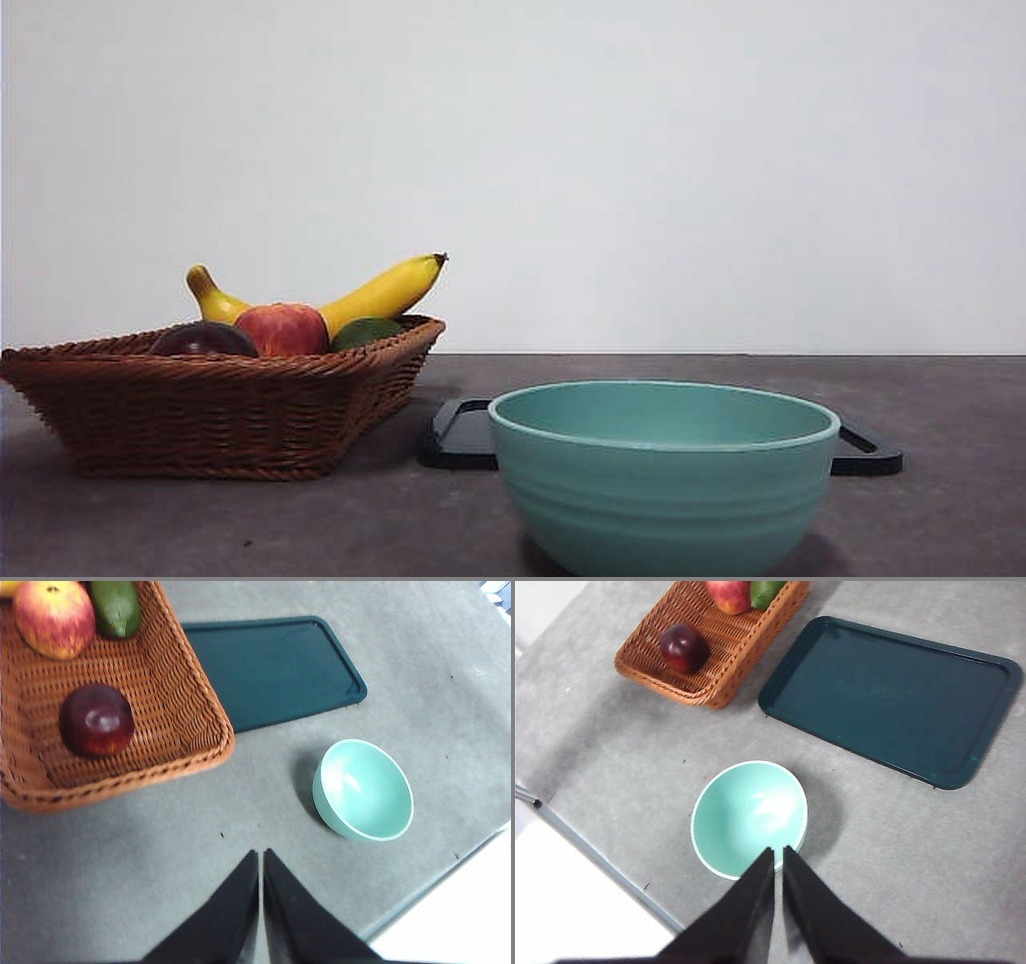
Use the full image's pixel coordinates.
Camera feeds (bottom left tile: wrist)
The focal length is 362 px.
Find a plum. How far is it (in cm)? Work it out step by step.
Position in the image: (97, 719)
Edges: (86, 685), (105, 758)
Apparent size = √((105 - 86)² + (758 - 685)²) = 75 px
Physical size ≈ 6.4 cm
Depth = focal length · physical size / apparent size = 362 · 6.4 / 75 = 30.9 cm
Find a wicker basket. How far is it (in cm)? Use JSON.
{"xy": [178, 708], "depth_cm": 38.7}
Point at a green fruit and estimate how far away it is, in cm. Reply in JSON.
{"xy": [116, 606], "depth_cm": 37.4}
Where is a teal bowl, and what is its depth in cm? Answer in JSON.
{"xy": [364, 791], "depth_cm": 46.0}
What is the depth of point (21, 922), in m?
0.280
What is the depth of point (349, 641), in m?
0.604
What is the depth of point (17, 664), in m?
0.356
